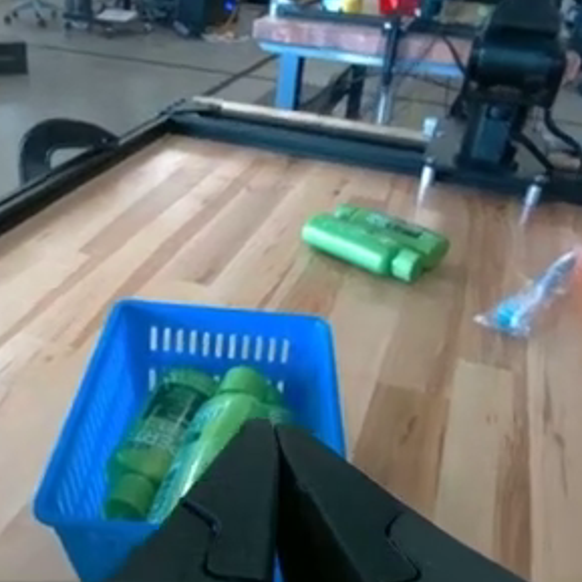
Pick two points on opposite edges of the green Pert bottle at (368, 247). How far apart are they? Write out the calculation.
Actual span ≈ 9.9 cm
Opposite edges: (307, 223), (421, 269)
Span in pixels = √((421 − 307)² + (269 − 223)²) = 123 px
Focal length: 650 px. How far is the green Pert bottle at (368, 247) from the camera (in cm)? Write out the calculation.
Distance from the camera = focal length × actual span / span in pixels = 650 × 9.9 / 123 = 52.3 cm
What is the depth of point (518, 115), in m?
0.66
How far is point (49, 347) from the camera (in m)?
0.41
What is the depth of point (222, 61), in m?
5.41
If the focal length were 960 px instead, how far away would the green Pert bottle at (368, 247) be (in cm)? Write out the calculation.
Distance from the camera = focal length × actual span / span in pixels = 960 × 9.9 / 123 = 77.3 cm
